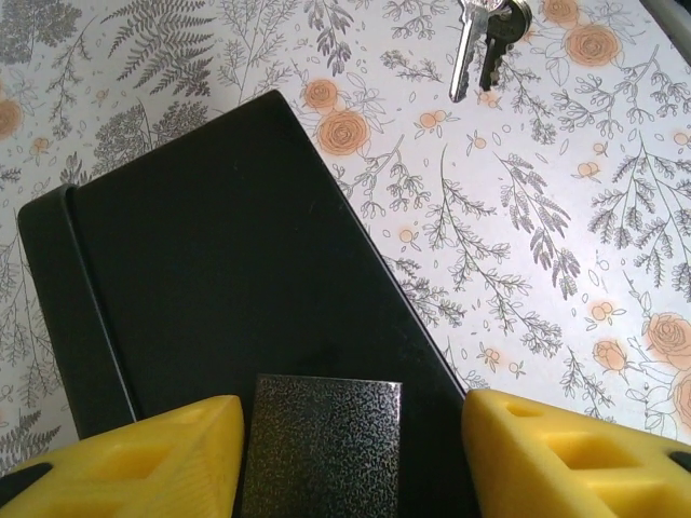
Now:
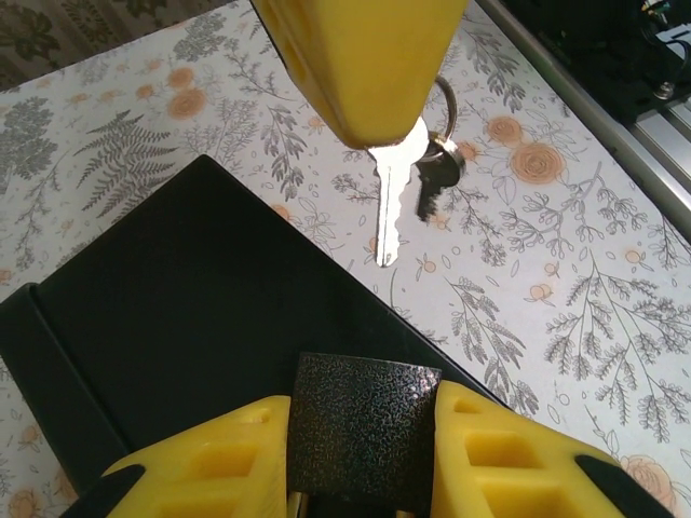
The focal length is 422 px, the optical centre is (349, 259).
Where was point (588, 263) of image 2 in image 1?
[637, 144]
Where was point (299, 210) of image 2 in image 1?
[347, 85]
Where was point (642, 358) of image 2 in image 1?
[681, 231]
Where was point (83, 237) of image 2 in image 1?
[121, 108]
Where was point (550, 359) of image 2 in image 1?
[593, 230]
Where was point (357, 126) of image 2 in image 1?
moved
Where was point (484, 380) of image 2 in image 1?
[530, 247]
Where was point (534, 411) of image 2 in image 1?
[576, 275]
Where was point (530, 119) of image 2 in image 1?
[589, 1]
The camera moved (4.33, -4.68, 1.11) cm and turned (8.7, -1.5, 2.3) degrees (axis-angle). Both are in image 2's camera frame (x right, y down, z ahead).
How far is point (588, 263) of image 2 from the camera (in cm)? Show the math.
In image 1: (637, 144)
Lens distortion: small
Corrected for the turn = (637, 144) rotated by (-8.7, 1.5, -2.3) degrees = (641, 198)
Disparity in y = 198 - 263 = -65 px
Pixels from centre = 198 - 259 = -61 px
Depth = (focal length × move down - pixels from centre × move ahead) / disparity = (422 × (-4.68) - (-61) × 1.11) / (-65) = (-1974.96 - (-67.71)) / (-65) = -1907.25 / (-65) = 29.3 cm
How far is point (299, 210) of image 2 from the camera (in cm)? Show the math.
In image 1: (347, 85)
Lens distortion: small
Corrected for the turn = (347, 85) rotated by (-8.7, 1.5, -2.3) degrees = (352, 156)
Disparity in y = 156 - 210 = -54 px
Pixels from centre = 156 - 259 = -103 px
Depth = (focal length × move down - pixels from centre × move ahead) / disparity = (422 × (-4.68) - (-103) × 1.11) / (-54) = (-1974.96 - (-114.33)) / (-54) = -1860.63 / (-54) = 34.5 cm
